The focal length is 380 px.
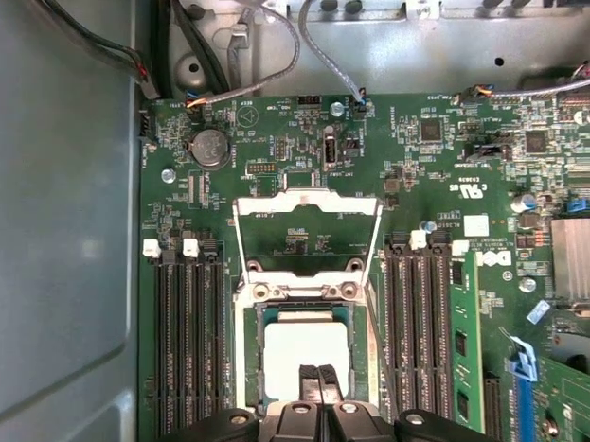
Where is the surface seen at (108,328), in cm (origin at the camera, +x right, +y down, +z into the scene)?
(-8.9, 5.1, 17.7)

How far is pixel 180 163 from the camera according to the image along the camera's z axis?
21.0cm

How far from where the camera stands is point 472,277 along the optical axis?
0.173 meters

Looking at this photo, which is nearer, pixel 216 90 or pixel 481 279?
pixel 481 279

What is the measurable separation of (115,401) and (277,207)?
12.9 centimetres

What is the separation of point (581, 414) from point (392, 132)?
0.156m

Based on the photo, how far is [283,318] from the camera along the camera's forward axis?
0.196 meters

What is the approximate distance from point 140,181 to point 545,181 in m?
0.225

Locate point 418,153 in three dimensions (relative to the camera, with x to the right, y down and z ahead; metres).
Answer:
(0.068, -0.037, 0.208)

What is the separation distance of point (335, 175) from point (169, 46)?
132 mm

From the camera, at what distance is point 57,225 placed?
5.54 inches

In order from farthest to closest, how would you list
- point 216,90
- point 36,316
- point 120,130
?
point 216,90, point 120,130, point 36,316

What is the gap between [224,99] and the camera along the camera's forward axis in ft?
0.696

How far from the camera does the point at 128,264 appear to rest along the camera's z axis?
0.651 ft

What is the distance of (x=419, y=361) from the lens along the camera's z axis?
196 mm

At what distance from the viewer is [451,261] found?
19.3 cm

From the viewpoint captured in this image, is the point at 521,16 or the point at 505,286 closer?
the point at 505,286

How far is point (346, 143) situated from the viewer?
0.655ft

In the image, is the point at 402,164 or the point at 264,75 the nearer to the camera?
the point at 402,164

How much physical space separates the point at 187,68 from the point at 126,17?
41 millimetres

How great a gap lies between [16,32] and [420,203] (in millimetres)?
188

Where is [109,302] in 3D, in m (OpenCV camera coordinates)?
(-0.089, 0.039, 0.179)

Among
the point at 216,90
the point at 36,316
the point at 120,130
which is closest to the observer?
the point at 36,316
